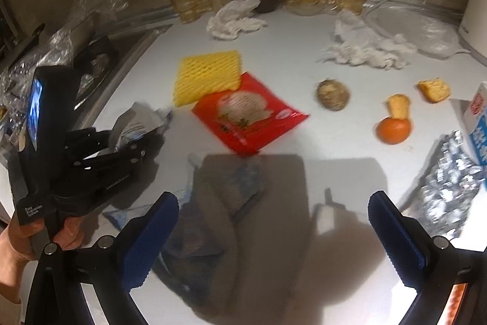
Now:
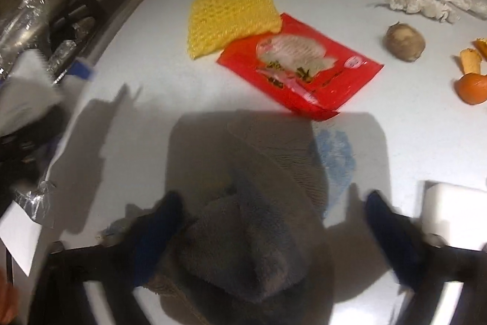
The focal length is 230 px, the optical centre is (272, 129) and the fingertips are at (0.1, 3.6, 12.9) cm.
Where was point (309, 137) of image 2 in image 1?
[235, 167]
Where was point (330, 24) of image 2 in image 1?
[280, 80]
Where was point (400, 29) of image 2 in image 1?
[325, 85]
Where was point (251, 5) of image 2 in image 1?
[222, 66]
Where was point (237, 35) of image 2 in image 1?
[207, 91]
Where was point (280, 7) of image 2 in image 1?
[245, 66]
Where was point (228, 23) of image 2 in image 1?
[203, 80]
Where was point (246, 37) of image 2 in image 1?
[213, 93]
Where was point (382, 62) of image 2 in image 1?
[307, 113]
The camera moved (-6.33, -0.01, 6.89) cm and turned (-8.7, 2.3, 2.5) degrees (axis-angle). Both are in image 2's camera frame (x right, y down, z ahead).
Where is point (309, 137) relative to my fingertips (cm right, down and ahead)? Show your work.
Same point in image 1: (235, 167)
Lens distortion: small
With the camera's turn undone = (235, 167) rotated by (8.7, -2.3, -2.5) degrees = (227, 134)
Disparity in x = 227 - 309 = -82 px
Pixels from centre = 227 - 272 = -45 px
Depth = (focal length × move right - pixels from centre × move ahead) / disparity = (230 × (-6.33) - (-45) × 6.89) / (-82) = (-1455.9 - (-310.05)) / (-82) = -1145.85 / (-82) = 14.0 cm
Right of the camera = (x - centre x) × depth / focal length = (309 - 272) × 14.0 / 230 = 2.3 cm
Down from the camera = (y - centre y) × depth / focal length = (137 - 129) × 14.0 / 230 = 0.5 cm
From the fingertips = (right, down, depth) - fingertips = (2.3, 0.5, 14.0) - (0.1, 3.6, 12.9) = (2.2, -3.1, 1.1) cm
Between the fingers? no
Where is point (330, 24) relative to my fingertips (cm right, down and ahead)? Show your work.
Same point in image 1: (280, 80)
Lens distortion: too large to triangulate
Depth by eye ≈ 20.2 cm
Right of the camera ≈ 5.7 cm
Down from the camera ≈ -10.2 cm
From the fingertips = (right, down, depth) - fingertips = (5.7, -10.2, 20.2) - (0.1, 3.6, 12.9) = (5.6, -13.8, 7.3) cm
Between the fingers? no
